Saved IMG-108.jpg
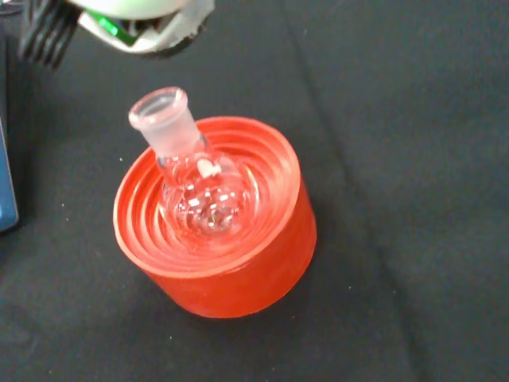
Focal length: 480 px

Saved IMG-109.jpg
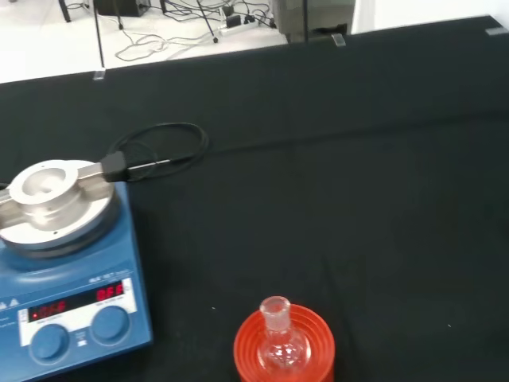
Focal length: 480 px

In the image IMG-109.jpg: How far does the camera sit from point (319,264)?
It's roughly 0.591 metres from the lens.
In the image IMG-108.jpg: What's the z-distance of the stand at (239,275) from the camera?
0.212 metres or so.
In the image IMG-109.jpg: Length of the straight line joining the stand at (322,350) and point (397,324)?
Around 0.109 metres.
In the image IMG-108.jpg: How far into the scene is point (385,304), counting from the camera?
About 0.232 metres.
